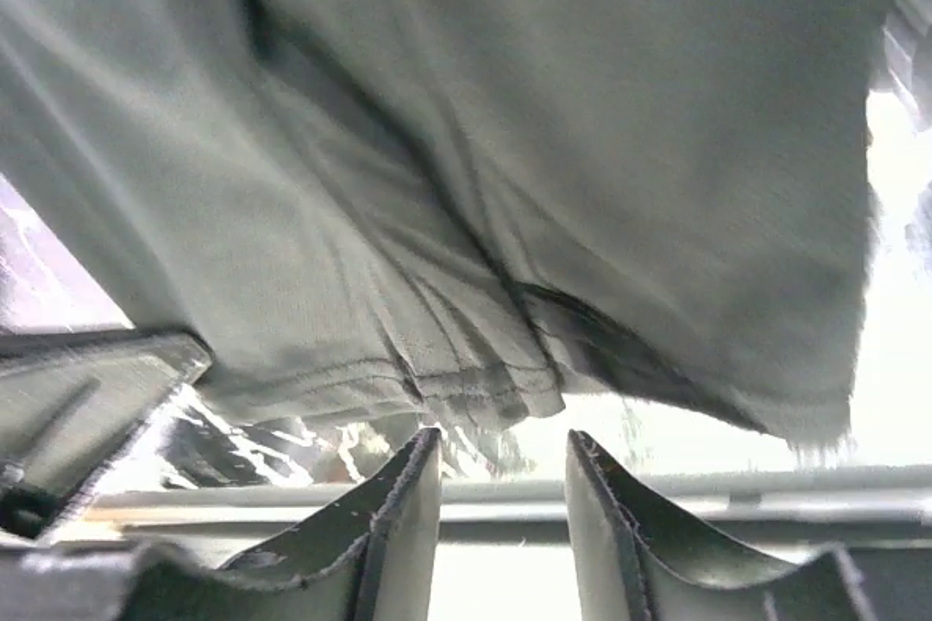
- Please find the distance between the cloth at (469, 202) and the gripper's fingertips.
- 2.4 in
